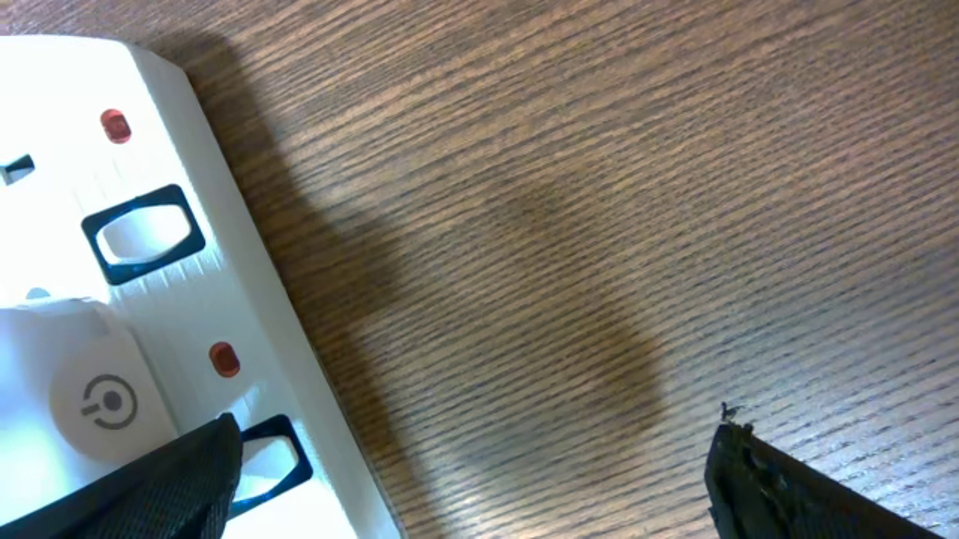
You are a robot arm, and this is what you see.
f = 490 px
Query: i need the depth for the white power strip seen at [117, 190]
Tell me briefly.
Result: 10cm or so.
